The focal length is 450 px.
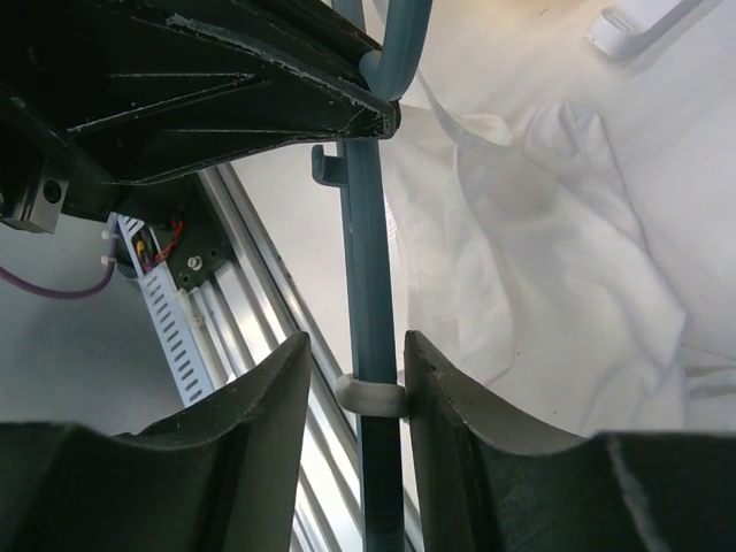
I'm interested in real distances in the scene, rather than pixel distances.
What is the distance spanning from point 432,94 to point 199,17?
28.4 cm

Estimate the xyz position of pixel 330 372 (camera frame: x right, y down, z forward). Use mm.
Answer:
(-29, 73, 356)

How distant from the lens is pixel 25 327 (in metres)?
0.550

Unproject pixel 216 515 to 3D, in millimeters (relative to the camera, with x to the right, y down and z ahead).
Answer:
(-20, 31, 58)

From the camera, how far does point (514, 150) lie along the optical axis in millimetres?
299

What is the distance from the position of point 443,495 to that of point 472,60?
335 millimetres

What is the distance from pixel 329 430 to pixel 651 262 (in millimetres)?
247

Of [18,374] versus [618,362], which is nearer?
[618,362]

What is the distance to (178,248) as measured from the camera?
43.5 cm

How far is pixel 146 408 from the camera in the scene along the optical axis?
0.440 m

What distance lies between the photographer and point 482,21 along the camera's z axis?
33.9 cm

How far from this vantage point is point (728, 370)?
244 mm

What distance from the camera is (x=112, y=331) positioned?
478 millimetres

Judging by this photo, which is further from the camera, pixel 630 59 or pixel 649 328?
pixel 630 59

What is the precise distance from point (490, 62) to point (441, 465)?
0.325 metres

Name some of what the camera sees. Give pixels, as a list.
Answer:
- hanger (370, 253)

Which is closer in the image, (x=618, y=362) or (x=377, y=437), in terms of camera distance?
(x=377, y=437)

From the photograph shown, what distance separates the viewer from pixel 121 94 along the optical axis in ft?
0.347
